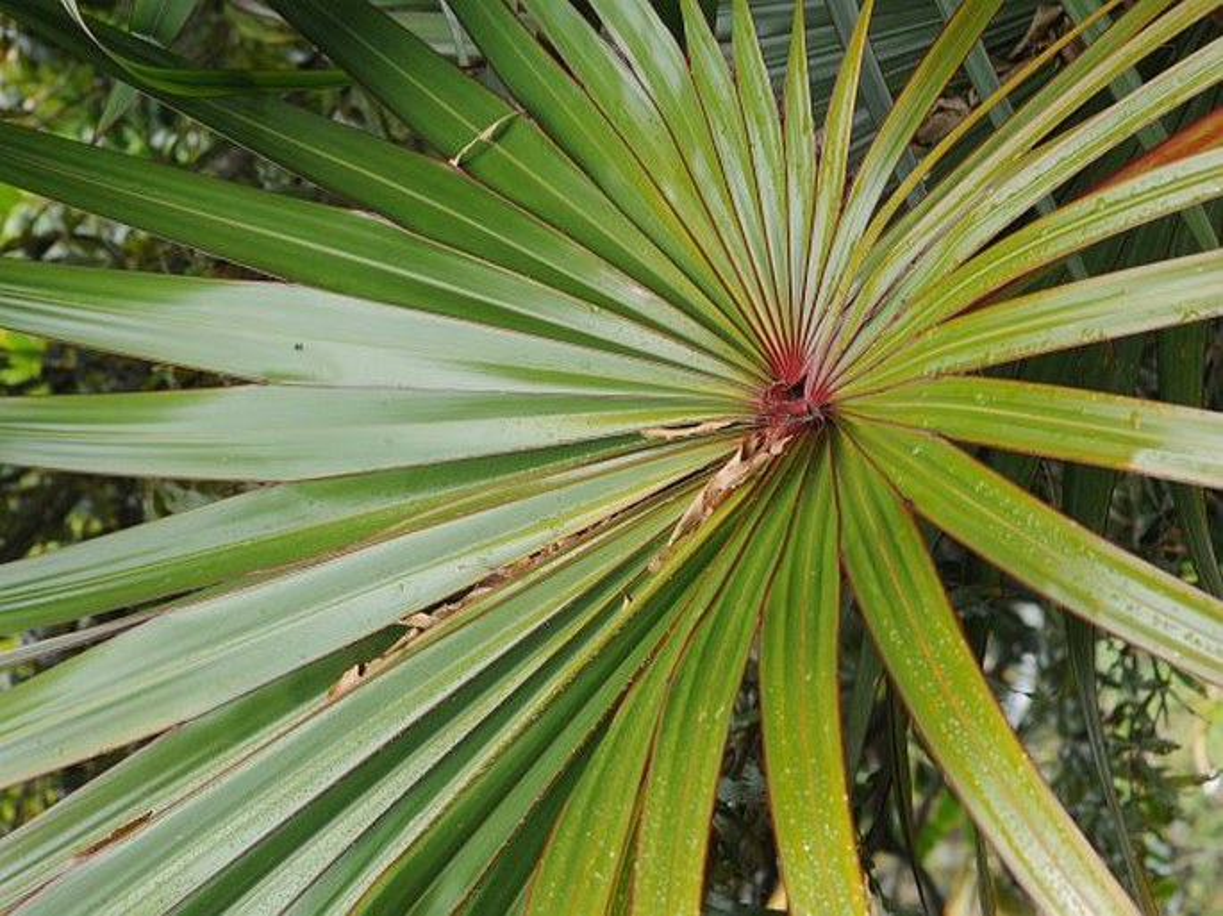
> How much jaw opening does the brown dead frond piece near 731,479 require?
2 centimeters
> Tell me how long the brown dead frond piece near 731,479 is, end to end.
11 centimeters
> What's the depth to the brown dead frond piece near 731,479?
143 centimeters
